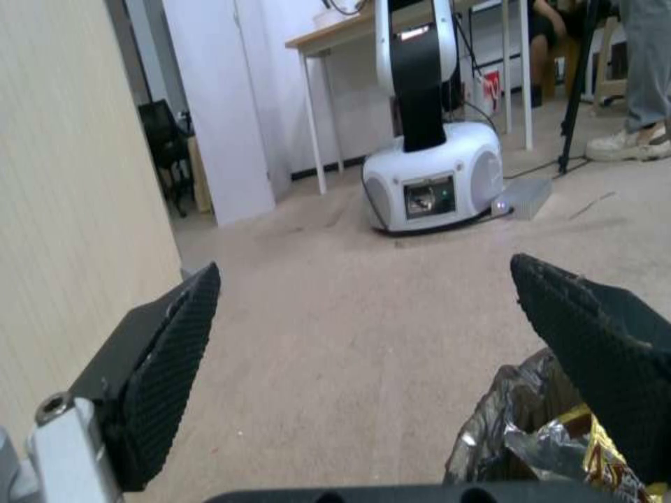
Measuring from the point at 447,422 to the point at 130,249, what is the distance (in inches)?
33.42

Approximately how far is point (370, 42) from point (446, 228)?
3.589ft

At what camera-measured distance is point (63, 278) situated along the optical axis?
2.508ft

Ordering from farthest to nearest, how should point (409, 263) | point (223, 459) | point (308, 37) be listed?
point (308, 37) → point (409, 263) → point (223, 459)

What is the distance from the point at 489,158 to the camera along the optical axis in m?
1.084

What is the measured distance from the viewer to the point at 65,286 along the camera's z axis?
2.511 ft

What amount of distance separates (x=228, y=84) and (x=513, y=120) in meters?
1.691

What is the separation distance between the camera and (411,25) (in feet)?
3.543

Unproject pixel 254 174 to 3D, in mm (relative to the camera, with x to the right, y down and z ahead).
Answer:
(-397, -296, 1682)

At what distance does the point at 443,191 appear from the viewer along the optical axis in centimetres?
106.2

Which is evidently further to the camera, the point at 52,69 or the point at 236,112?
the point at 236,112

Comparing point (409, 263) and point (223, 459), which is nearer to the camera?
point (223, 459)

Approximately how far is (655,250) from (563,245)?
18.1cm

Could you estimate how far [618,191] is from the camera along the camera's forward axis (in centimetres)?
107.5

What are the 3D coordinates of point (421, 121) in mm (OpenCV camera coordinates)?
(291, -332, 1137)

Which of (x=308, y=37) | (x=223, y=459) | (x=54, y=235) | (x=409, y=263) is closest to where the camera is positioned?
(x=223, y=459)

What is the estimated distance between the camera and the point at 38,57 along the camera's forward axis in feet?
2.481

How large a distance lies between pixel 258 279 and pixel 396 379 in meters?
0.631

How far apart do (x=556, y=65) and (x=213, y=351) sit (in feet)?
7.974

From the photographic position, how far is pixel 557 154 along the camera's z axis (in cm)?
146.2

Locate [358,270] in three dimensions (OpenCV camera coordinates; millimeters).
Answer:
(73, 37, 1026)

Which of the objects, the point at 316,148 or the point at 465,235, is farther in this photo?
the point at 316,148

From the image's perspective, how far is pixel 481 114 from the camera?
2267 millimetres
